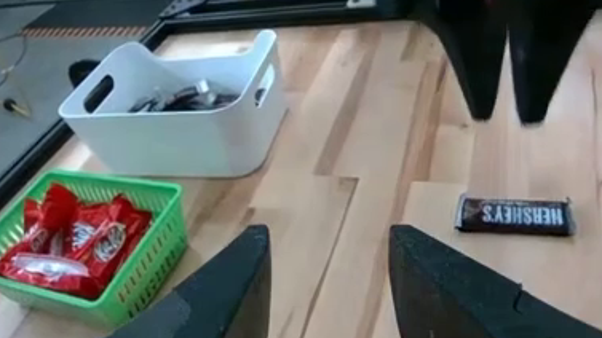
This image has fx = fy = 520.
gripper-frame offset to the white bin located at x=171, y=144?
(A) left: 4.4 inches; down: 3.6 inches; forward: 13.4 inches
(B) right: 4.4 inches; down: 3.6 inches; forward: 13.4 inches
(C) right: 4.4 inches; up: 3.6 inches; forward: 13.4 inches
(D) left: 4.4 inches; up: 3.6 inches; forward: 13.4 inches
(A)
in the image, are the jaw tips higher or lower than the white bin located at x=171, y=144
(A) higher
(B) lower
(B)
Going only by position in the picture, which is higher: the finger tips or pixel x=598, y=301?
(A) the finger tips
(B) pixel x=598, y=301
(A)
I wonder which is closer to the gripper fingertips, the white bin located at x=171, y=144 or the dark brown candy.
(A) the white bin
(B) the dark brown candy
(B)
